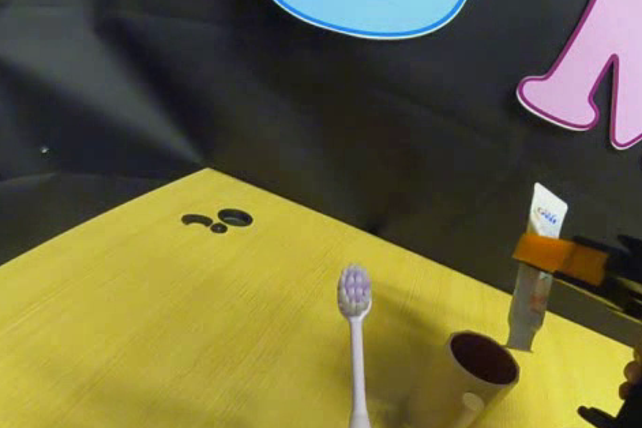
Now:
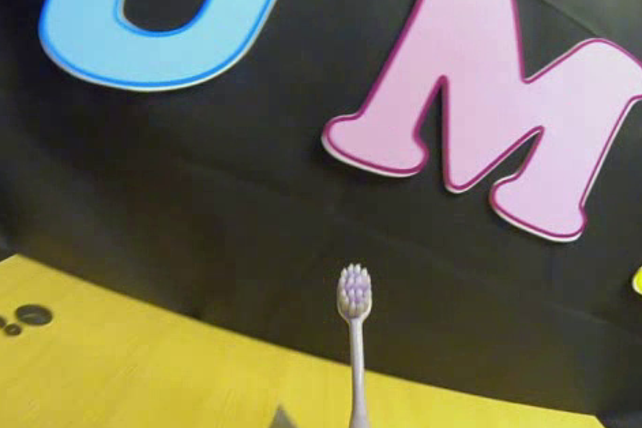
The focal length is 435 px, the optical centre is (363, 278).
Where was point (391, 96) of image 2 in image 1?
[573, 65]
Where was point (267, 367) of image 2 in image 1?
[435, 284]
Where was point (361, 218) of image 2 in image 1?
[539, 161]
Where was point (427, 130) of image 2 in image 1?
[599, 96]
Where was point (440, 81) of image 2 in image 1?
[612, 58]
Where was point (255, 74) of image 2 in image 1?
[457, 34]
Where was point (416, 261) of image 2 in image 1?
[579, 203]
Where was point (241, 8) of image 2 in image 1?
out of view
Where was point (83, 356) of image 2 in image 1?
[286, 253]
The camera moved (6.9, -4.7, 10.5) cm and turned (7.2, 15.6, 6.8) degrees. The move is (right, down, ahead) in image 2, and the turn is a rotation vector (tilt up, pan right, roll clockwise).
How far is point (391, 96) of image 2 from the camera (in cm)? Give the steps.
In image 1: (573, 65)
Lens distortion: too large to triangulate
Estimated depth ≈ 43.8 cm
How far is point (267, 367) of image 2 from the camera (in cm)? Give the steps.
In image 1: (435, 284)
Lens distortion: too large to triangulate
Estimated depth ≈ 56.4 cm
